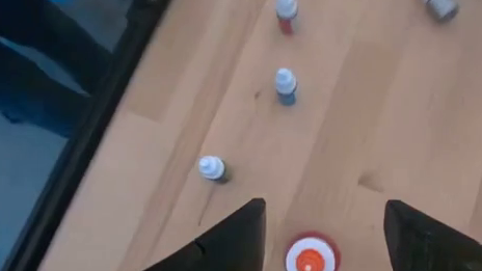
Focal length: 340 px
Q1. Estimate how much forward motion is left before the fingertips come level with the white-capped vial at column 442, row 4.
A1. Around 9.0 inches forward.

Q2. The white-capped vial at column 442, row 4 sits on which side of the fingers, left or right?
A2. Confirmed: right.

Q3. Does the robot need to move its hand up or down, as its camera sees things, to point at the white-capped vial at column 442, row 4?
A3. Needs to go up.

